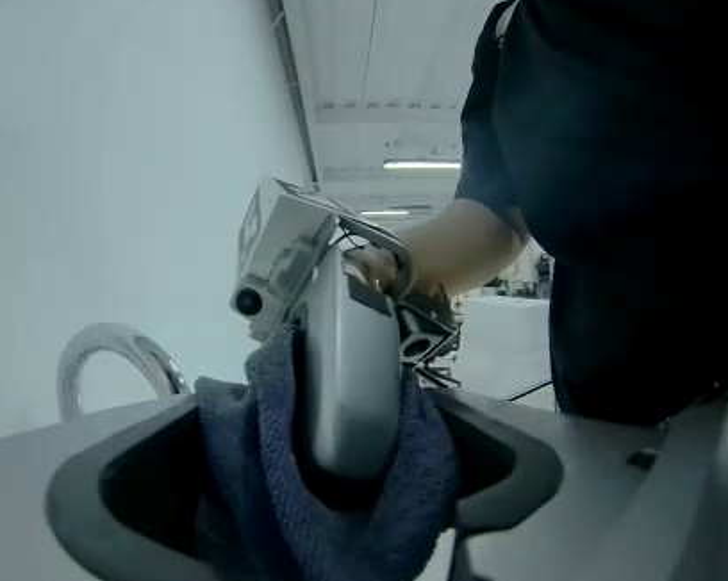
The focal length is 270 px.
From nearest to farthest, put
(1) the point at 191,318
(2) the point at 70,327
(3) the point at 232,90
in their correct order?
(2) the point at 70,327 → (1) the point at 191,318 → (3) the point at 232,90

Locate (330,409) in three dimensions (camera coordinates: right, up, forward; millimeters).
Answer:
(-8, -33, 71)

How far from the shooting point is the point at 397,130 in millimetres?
3016

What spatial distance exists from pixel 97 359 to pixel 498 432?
41.3 cm

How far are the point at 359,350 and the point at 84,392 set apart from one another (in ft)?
1.21

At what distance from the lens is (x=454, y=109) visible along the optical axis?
270.4 centimetres

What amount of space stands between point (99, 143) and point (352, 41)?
229.5cm

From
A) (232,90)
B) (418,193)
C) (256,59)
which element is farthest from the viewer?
(418,193)

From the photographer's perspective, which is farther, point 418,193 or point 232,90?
point 418,193

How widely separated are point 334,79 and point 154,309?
262.2cm

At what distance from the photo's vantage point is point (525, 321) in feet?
9.62

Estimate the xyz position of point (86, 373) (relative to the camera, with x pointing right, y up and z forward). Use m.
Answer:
(-0.330, -0.114, 0.220)

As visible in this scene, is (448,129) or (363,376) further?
(448,129)

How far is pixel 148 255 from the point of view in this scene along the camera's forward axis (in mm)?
359

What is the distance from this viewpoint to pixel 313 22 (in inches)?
54.29

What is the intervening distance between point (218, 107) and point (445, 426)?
90.2 cm

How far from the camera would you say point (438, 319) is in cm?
18.5

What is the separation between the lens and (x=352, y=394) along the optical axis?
7.5 centimetres

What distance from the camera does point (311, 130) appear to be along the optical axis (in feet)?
8.80

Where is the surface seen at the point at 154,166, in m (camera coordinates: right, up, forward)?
(-0.366, 0.218, 0.355)

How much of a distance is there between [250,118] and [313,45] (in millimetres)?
1410

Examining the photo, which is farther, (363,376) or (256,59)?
(256,59)

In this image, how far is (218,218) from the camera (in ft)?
2.13
